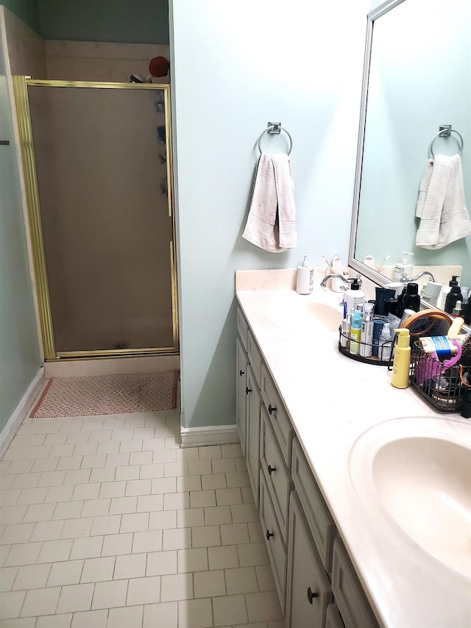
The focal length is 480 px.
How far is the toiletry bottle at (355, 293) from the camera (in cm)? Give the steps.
Endpoints: (354, 277), (361, 307)
Physical size: about 10.3 cm
Size in pixels = sqrt((361 - 354)^2 + (307 - 277)^2) = 31 px
Depth = focal length * physical size / size in pixels = 480 * 10.3 / 31 = 159.5 cm
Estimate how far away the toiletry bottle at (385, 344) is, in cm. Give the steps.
Endpoints: (387, 322), (384, 361)
Physical size: about 11.6 cm
Size in pixels = sqrt((387 - 384)^2 + (361 - 322)^2) = 39 px
Depth = focal length * physical size / size in pixels = 480 * 11.6 / 39 = 142.8 cm
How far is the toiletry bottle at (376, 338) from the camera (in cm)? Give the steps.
Endpoints: (379, 317), (375, 356)
Physical size: about 11.8 cm
Size in pixels = sqrt((379 - 375)^2 + (356 - 317)^2) = 39 px
Depth = focal length * physical size / size in pixels = 480 * 11.8 / 39 = 145.2 cm
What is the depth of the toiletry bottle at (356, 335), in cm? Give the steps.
Endpoints: (356, 309), (354, 355)
Physical size: about 13.8 cm
Size in pixels = sqrt((356 - 354)^2 + (355 - 309)^2) = 46 px
Depth = focal length * physical size / size in pixels = 480 * 13.8 / 46 = 144.0 cm
